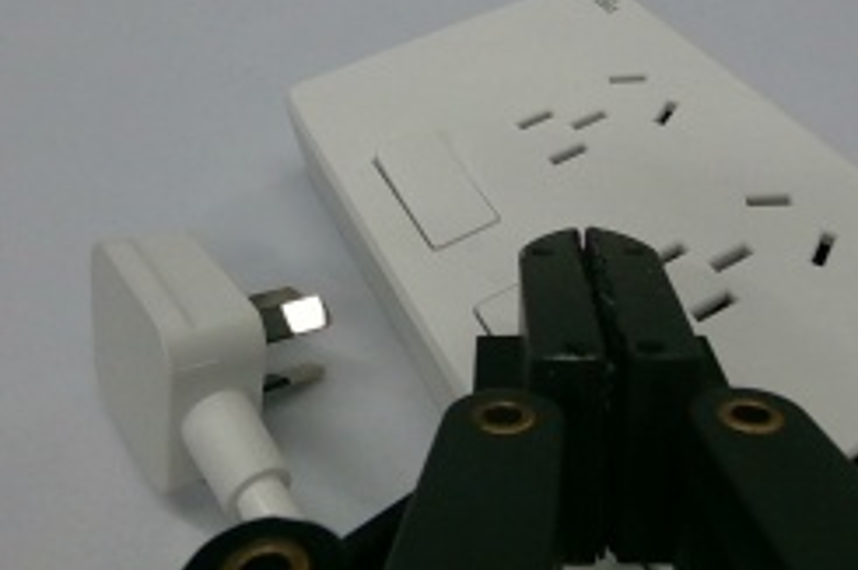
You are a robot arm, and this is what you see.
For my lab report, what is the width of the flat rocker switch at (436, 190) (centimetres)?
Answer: 1.4 centimetres
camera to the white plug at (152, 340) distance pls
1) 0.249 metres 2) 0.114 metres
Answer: 2
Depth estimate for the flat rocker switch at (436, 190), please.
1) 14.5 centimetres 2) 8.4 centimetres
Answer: 1
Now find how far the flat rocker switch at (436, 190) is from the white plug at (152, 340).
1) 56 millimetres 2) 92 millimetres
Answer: 1
